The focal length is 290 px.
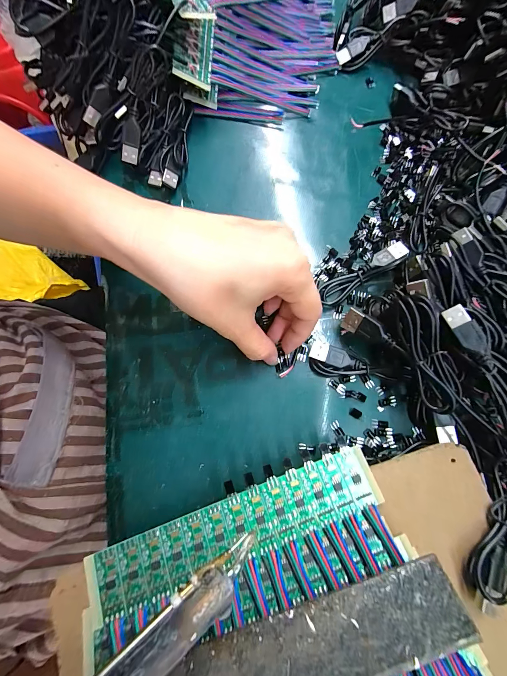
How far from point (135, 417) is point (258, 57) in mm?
349

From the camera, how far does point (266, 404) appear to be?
0.22 meters

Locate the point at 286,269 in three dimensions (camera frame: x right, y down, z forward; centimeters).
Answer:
(1.7, -3.6, 15.1)

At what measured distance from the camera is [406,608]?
0.13 meters

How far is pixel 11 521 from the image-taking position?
212 mm

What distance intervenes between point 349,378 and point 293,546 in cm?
11.5

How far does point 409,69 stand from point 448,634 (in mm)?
446

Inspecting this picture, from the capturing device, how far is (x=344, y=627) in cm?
12.7

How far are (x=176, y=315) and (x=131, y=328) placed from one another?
36 millimetres

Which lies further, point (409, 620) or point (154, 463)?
point (154, 463)

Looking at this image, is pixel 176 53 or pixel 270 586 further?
pixel 176 53

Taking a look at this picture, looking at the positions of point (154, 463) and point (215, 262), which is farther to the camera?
point (154, 463)

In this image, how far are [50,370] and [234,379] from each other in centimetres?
17.2

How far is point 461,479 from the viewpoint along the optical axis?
0.18 meters

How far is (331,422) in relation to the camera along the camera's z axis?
213 millimetres

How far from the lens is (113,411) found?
8.40 inches

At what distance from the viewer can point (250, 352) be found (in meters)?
0.19

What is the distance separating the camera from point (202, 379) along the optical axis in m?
0.22

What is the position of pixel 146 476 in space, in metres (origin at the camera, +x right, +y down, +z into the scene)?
(-0.074, 0.096, 0.203)

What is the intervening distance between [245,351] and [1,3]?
71.7cm

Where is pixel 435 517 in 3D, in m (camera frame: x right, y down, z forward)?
(0.107, 0.105, 0.171)

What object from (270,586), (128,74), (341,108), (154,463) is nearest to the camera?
(270,586)

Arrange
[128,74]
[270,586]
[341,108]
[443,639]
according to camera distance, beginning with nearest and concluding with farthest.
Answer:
1. [443,639]
2. [270,586]
3. [128,74]
4. [341,108]
